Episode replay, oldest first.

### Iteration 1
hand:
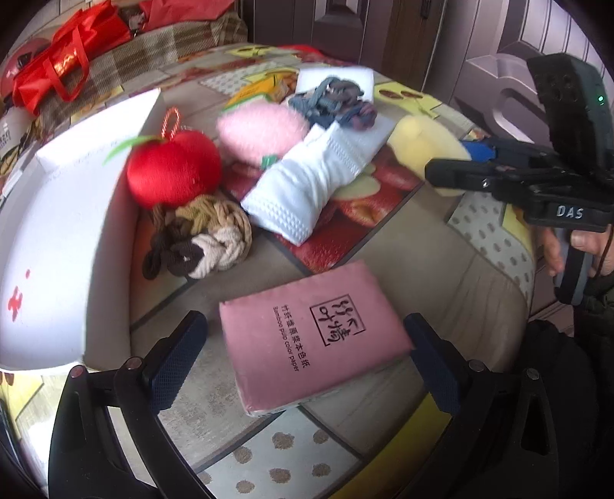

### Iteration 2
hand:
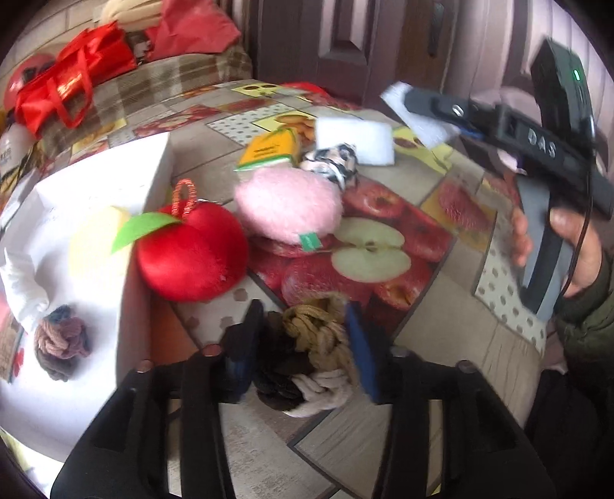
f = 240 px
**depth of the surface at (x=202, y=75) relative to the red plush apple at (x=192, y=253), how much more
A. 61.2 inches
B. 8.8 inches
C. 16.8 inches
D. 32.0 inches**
C

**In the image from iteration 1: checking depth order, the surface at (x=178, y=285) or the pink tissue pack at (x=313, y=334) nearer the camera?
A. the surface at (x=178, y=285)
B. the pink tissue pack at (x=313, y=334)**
B

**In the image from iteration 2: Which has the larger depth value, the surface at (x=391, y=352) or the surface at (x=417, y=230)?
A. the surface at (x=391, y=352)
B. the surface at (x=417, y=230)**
B

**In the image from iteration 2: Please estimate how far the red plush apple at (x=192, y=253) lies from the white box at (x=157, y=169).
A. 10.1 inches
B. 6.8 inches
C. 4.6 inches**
C

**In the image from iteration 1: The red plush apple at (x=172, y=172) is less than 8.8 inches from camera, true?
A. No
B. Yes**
B

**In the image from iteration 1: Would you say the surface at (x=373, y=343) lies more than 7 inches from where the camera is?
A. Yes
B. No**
B

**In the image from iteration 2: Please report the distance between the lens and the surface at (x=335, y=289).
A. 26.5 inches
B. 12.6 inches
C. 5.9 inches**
C

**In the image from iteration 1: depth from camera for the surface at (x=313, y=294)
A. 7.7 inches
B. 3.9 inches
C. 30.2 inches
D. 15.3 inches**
B

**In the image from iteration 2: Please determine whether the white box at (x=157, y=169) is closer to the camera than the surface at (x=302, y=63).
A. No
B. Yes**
B

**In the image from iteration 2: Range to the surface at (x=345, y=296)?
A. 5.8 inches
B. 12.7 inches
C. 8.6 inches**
A

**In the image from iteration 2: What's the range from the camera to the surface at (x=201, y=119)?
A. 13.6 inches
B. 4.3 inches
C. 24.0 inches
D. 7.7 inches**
A

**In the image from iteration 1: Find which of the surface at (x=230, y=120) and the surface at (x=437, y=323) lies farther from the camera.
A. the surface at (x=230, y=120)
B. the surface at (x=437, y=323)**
A

